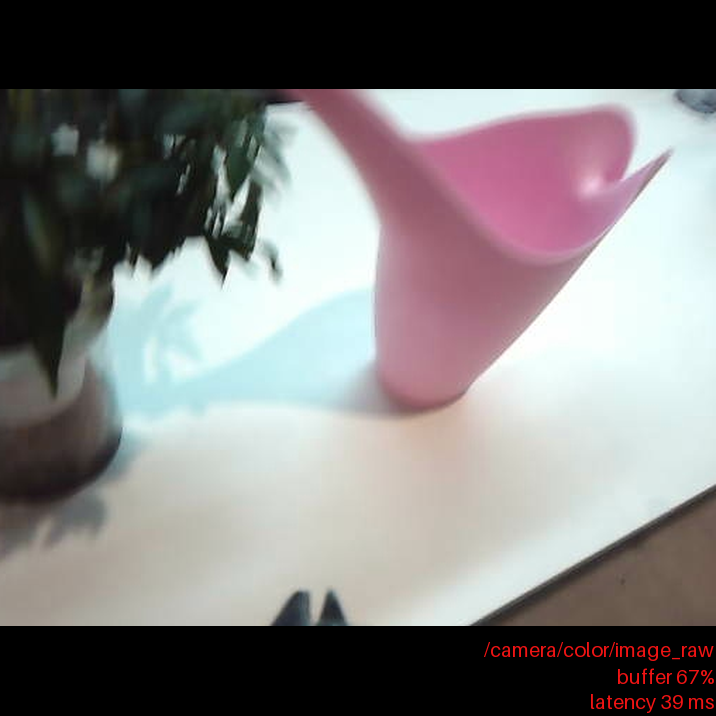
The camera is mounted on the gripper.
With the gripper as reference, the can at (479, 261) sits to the right.
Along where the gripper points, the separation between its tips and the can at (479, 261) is 27.7 centimeters.
